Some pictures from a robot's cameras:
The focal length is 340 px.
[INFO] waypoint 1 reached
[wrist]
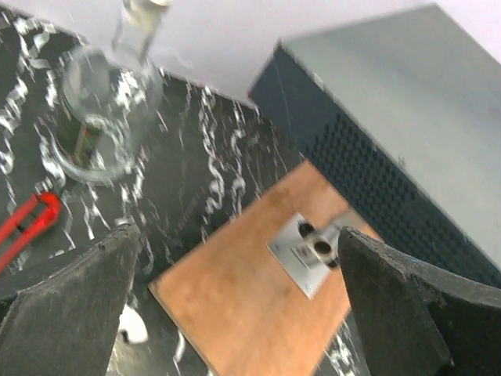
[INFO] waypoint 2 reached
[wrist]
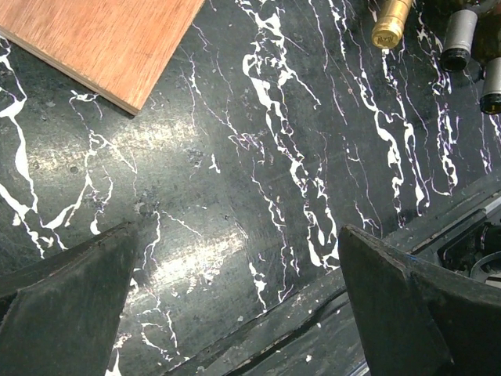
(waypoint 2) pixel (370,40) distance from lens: 15.4 inches
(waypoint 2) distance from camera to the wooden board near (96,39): 8.8 inches
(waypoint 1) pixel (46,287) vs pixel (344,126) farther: Pixel (344,126)
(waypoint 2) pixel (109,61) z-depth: 8.9 inches
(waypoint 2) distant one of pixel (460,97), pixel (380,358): Pixel (460,97)
